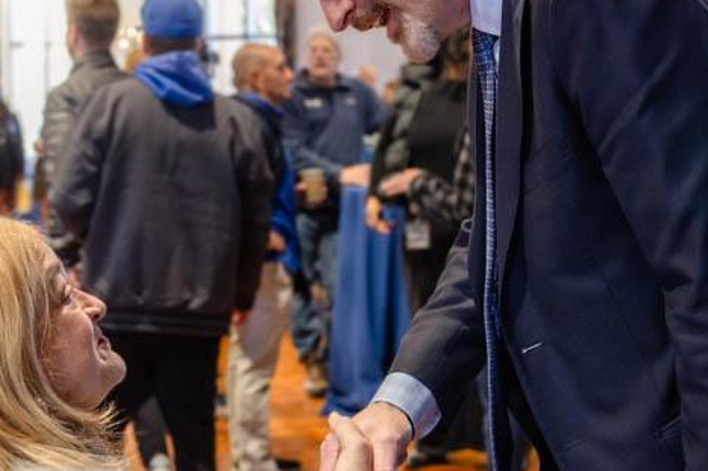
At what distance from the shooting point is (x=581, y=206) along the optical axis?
1.34 m

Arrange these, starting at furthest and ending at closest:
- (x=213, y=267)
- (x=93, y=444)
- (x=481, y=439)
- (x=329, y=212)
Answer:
(x=329, y=212) > (x=481, y=439) > (x=213, y=267) > (x=93, y=444)

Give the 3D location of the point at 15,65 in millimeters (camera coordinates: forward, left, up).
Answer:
(15837, 3742, 1881)

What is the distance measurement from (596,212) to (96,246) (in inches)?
99.2

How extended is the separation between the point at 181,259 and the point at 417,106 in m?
1.38

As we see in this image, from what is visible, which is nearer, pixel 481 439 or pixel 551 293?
pixel 551 293

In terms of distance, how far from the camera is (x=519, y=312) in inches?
55.9

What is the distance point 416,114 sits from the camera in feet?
15.6

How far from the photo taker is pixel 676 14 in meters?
1.26

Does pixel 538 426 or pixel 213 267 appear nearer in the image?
pixel 538 426

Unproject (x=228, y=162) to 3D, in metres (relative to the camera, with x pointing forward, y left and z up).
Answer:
(3.74, 0.33, 0.19)

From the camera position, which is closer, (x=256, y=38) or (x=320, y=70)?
(x=320, y=70)

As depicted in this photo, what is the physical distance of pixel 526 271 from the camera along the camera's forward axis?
55.1 inches

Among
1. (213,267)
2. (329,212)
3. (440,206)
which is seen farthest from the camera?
(329,212)

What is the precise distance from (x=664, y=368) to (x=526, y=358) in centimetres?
14

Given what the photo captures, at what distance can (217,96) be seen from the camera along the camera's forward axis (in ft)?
12.7

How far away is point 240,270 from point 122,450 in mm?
2361

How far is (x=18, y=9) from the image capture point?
51.7 ft

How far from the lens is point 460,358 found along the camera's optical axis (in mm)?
1679

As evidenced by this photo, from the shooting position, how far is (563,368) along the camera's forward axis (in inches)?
54.9

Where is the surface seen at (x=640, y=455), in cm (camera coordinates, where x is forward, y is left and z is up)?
(137, -27, -21)

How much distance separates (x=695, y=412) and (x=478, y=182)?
34 cm

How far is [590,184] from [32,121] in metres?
15.1
